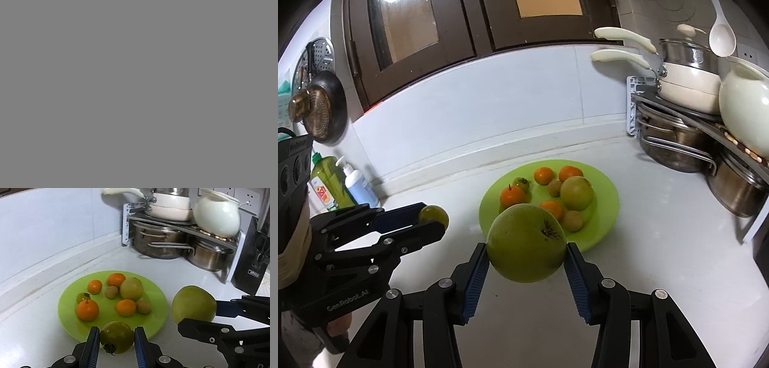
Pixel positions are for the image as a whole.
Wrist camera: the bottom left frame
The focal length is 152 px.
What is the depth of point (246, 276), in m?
0.334
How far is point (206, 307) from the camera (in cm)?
12.5
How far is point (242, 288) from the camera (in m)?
0.356
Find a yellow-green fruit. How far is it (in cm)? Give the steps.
Pixel: (131, 288)
Endpoints: (120, 286), (143, 291)
Apparent span = √((143 − 120)² + (291 − 286)²) = 24 px
Physical span ≈ 4.8 cm
Depth = focal length × physical span ÷ apparent span = 152 × 4.8 ÷ 24 = 30.4 cm
